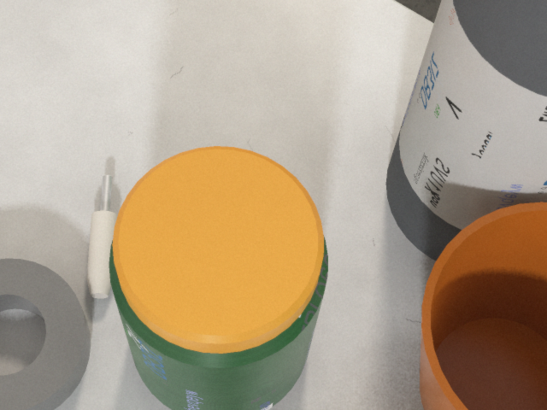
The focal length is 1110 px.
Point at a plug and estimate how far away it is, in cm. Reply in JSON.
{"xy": [101, 243], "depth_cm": 44.9}
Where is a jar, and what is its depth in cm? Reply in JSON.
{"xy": [219, 278], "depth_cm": 33.9}
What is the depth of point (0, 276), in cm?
43.3
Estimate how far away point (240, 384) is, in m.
0.373
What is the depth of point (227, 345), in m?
0.336
